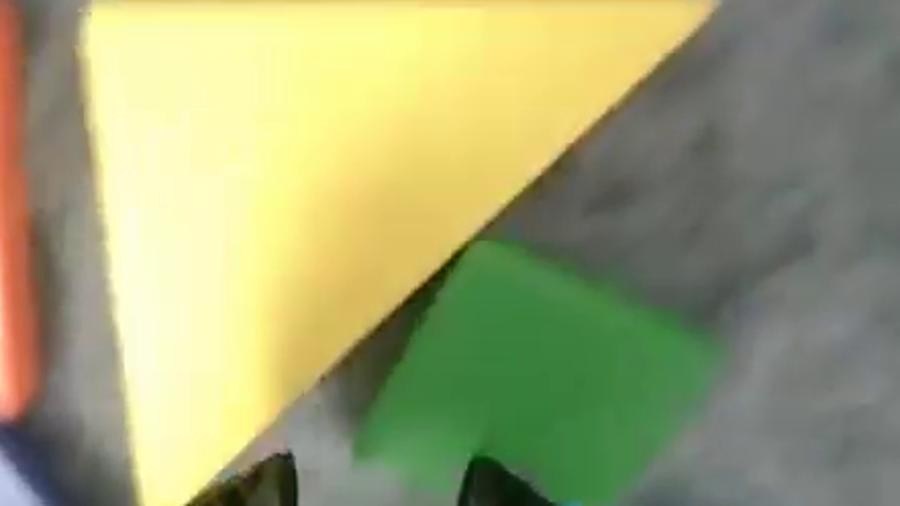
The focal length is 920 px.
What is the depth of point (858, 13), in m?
0.101
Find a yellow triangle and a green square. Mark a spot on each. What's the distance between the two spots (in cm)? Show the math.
Yellow triangle: at (311, 186), depth ≈ 10.3 cm
Green square: at (537, 368), depth ≈ 11.1 cm
Offset across the image ≈ 3.4 cm
Depth offset = 11.1 − 10.3 = 0.8 cm
Total distance = √(offset across the image² + depth offset²) = √(3.4² + 0.8²) = 3.5 cm
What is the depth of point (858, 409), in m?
0.121
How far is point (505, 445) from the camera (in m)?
0.116
